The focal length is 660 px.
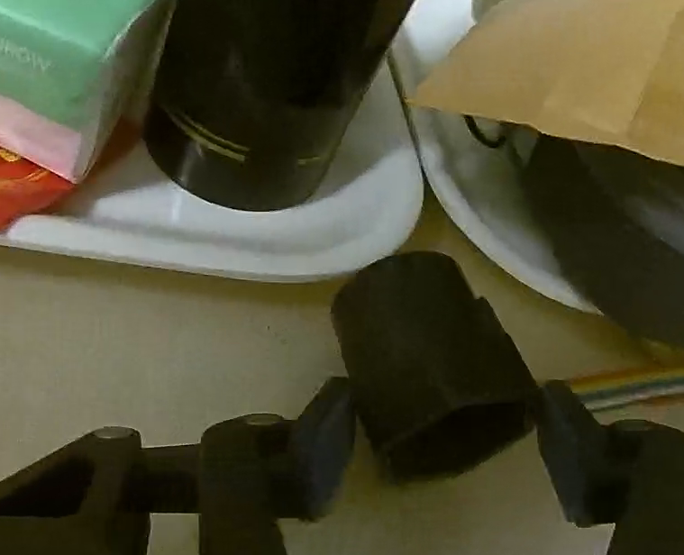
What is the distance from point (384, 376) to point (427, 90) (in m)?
0.09

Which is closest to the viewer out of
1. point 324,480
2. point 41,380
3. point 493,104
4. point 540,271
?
point 324,480

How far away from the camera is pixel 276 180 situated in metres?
0.20

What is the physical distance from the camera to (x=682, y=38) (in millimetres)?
167

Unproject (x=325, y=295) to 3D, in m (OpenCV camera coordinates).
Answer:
(-0.005, 0.005, 0.200)

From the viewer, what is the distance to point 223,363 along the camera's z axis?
174 mm

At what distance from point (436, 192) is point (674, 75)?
0.09 m

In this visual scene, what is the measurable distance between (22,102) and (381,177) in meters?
0.12

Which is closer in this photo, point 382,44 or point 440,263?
point 440,263

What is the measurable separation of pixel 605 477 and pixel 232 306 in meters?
0.12

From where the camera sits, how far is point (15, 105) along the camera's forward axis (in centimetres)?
15.6

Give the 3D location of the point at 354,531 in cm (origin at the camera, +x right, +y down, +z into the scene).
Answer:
(0.2, 6.1, 15.6)

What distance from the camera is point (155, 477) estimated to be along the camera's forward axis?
0.09 meters

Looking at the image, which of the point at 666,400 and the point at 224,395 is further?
the point at 666,400

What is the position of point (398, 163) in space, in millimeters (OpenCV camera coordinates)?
(19, -39, 227)

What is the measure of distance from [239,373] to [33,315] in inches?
2.20

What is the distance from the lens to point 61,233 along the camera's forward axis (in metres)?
0.16

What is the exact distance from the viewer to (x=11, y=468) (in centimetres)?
13.5

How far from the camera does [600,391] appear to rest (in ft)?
0.68

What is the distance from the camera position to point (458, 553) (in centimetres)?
16.0

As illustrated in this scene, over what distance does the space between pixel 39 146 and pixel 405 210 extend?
0.365 feet

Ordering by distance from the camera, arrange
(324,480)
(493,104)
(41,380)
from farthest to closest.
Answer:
1. (493,104)
2. (41,380)
3. (324,480)

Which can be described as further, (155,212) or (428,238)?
(428,238)
